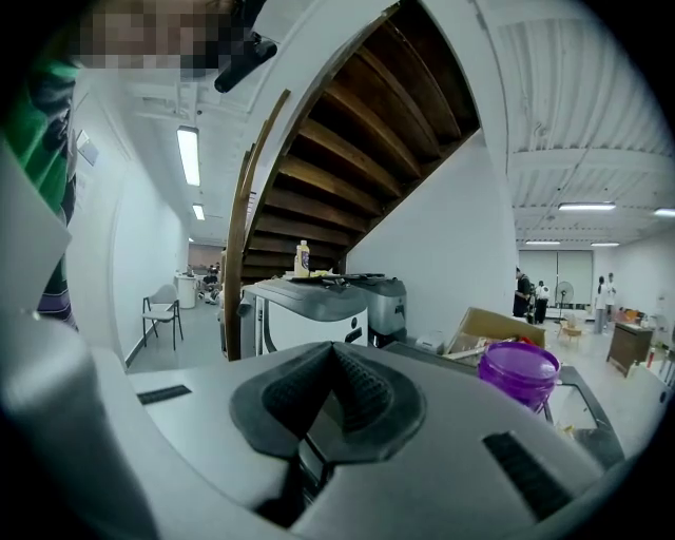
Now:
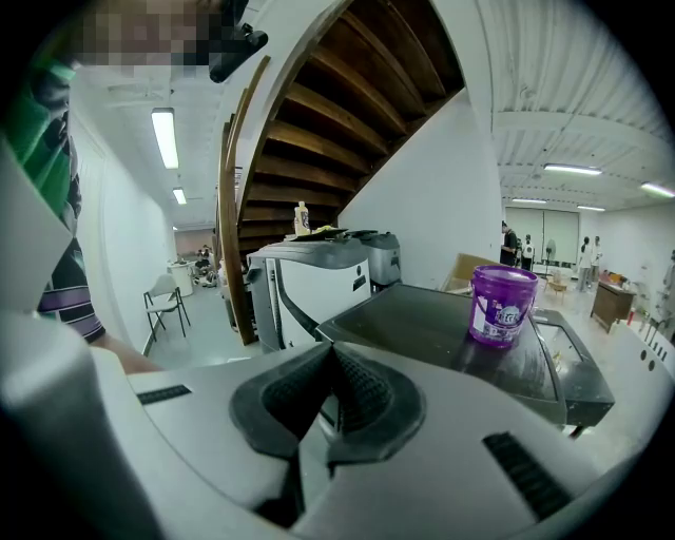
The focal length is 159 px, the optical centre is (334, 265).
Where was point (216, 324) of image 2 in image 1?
[208, 343]
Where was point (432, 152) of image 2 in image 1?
[446, 196]
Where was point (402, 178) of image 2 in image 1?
[413, 222]
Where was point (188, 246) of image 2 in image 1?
[201, 259]
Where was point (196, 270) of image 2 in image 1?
[203, 285]
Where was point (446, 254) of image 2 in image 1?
[456, 305]
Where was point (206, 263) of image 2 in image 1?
[214, 279]
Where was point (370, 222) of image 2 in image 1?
[379, 263]
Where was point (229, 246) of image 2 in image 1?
[231, 271]
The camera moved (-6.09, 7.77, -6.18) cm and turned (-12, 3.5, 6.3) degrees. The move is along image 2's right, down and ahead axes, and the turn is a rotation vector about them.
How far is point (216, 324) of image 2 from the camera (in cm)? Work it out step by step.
Match in image 1: (208, 343)
Lens distortion: too large to triangulate
Depth ≈ 196.7 cm
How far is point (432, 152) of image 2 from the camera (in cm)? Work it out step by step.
Match in image 1: (446, 196)
Lens distortion: too large to triangulate
Depth ≈ 117.5 cm
